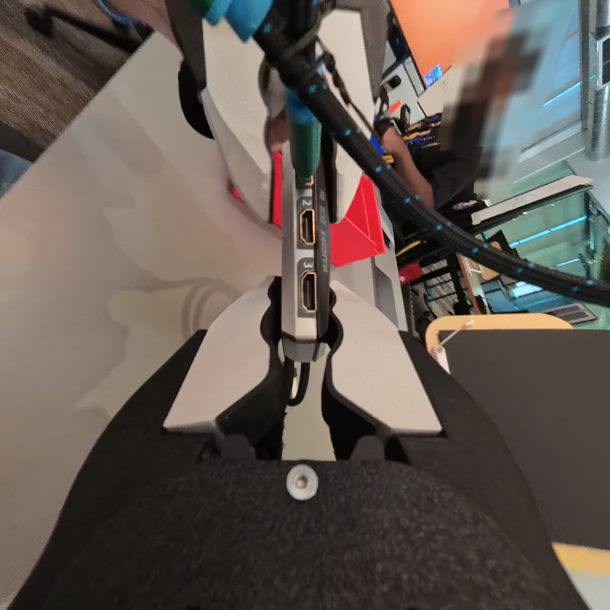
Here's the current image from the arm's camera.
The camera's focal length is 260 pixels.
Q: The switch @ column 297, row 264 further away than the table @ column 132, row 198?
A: No.
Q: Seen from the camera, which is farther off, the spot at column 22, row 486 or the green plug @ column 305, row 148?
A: The spot at column 22, row 486.
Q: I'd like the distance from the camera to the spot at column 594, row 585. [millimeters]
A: 3752 millimeters.
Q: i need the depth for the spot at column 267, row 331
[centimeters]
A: 9.5 centimeters.
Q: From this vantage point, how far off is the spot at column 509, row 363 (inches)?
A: 16.6 inches.
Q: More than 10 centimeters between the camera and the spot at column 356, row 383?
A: No.
